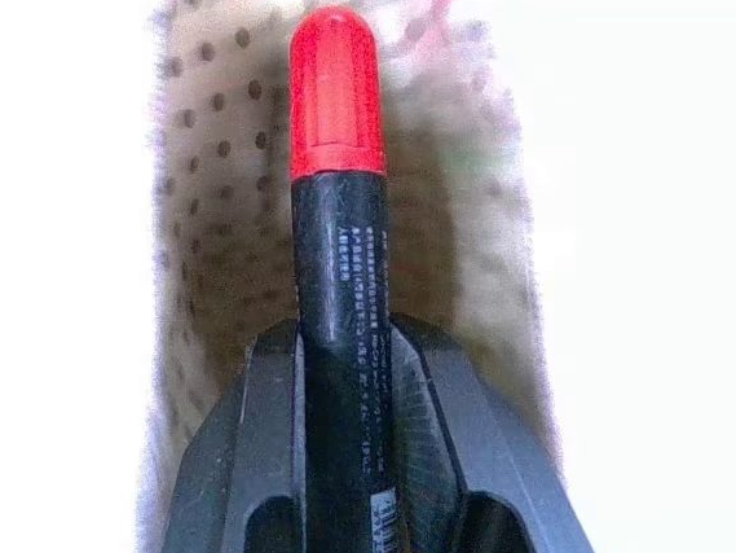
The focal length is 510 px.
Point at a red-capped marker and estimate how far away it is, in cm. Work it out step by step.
Position in the image: (336, 97)
Opposite edges: (298, 306), (386, 303)
Span in pixels = √((386 - 298)² + (306 - 303)²) = 88 px
Physical span ≈ 1.5 cm
Depth = focal length · physical span / span in pixels = 510 · 1.5 / 88 = 8.7 cm
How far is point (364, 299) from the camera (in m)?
0.086
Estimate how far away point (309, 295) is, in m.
0.089
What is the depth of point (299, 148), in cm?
9.1
